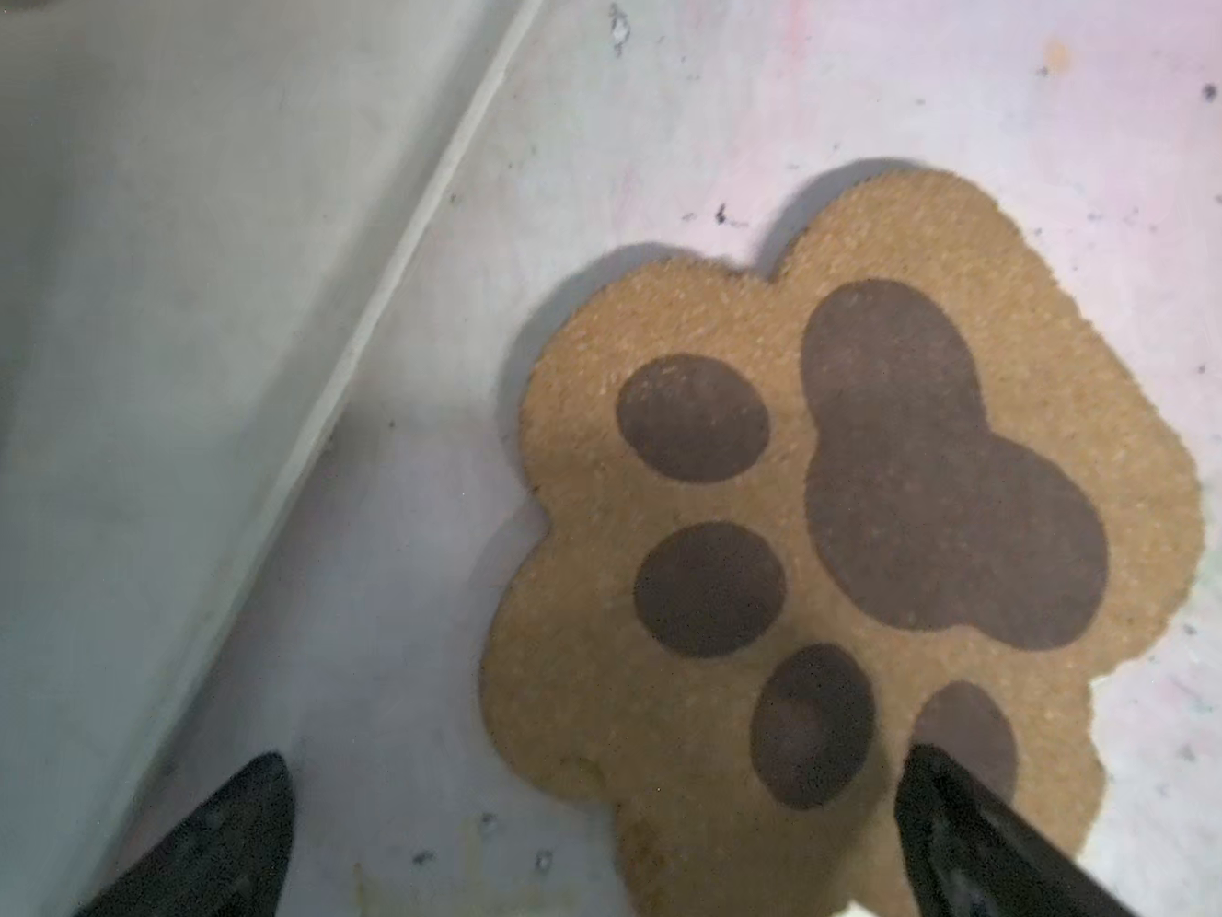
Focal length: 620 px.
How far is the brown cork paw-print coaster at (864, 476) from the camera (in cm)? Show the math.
True size ≈ 13.0 cm
Opposite edges: (484, 714), (1170, 429)
Size in the image = √((1170 - 484)² + (714 - 429)²) = 743 px
Distance = focal length · true size / size in the image = 620 · 13.0 / 743 = 10.8 cm
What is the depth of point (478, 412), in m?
0.10
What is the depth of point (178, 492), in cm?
9.6
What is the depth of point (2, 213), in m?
0.10
